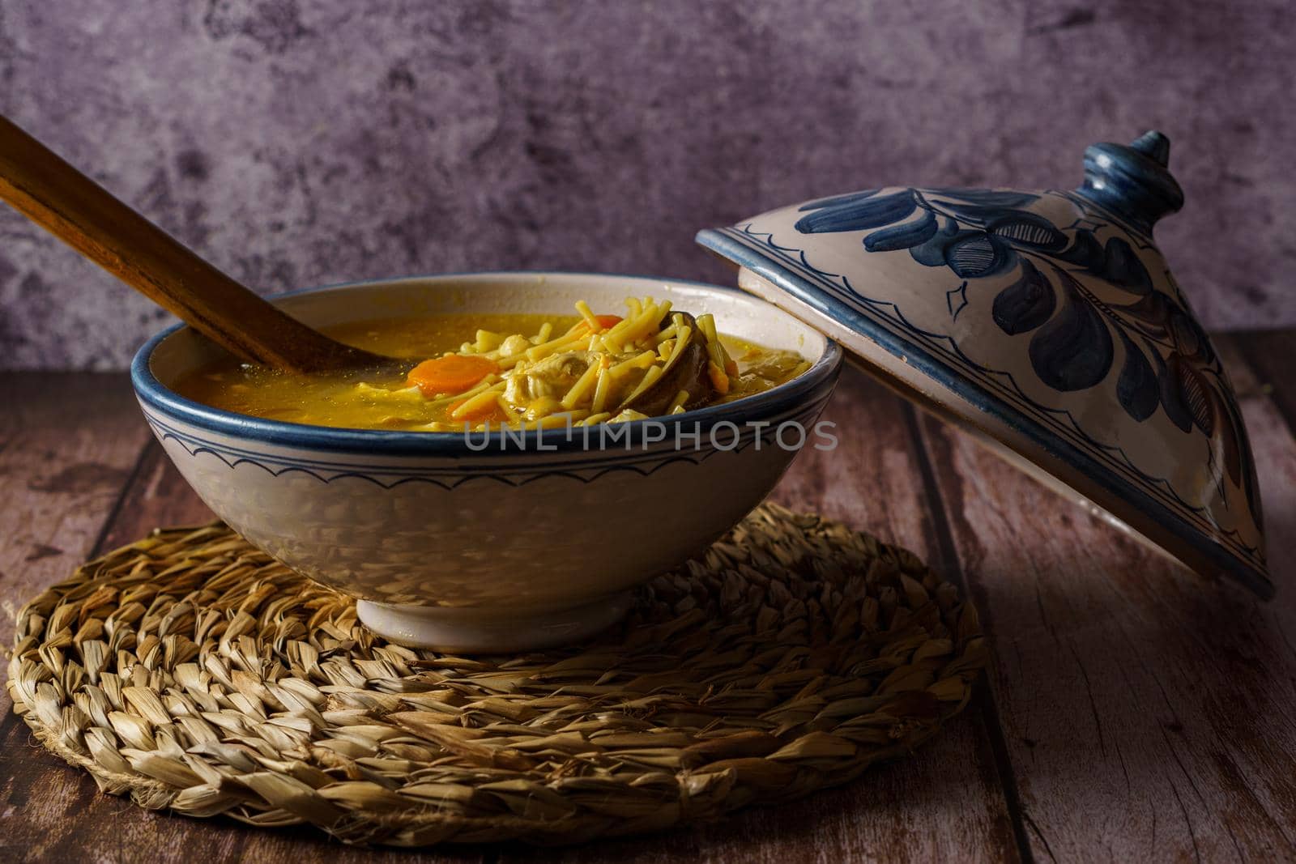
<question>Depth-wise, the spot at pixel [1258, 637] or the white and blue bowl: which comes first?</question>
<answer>white and blue bowl</answer>
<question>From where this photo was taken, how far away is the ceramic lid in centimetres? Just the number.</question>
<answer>71.6</answer>
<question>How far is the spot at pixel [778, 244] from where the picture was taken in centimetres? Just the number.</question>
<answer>74.6</answer>
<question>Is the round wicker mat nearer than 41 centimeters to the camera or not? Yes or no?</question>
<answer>No.</answer>
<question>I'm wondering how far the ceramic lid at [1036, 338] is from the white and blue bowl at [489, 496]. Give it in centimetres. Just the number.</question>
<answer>21.3</answer>
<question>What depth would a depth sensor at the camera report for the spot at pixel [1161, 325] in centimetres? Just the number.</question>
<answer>75.3</answer>
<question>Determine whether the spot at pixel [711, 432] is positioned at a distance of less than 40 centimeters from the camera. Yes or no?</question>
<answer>No.</answer>
